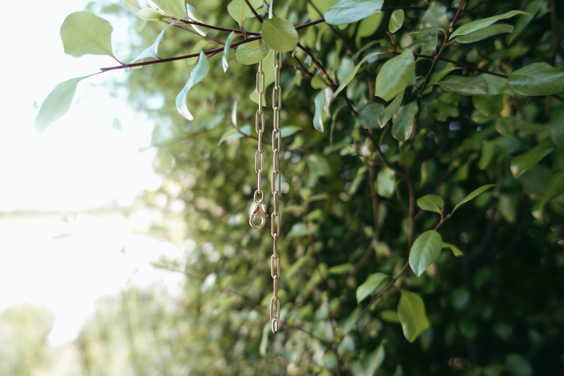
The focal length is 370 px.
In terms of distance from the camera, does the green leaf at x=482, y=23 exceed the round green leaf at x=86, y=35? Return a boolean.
False
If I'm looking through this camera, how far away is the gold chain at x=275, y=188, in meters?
Approx. 0.189 m.
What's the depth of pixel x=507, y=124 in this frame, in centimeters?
Approx. 21.6 cm.
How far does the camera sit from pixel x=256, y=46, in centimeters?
Approx. 17.0 cm.
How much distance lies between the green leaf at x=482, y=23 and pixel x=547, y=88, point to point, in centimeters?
Approx. 4.4 cm.
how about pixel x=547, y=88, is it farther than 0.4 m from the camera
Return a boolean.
False
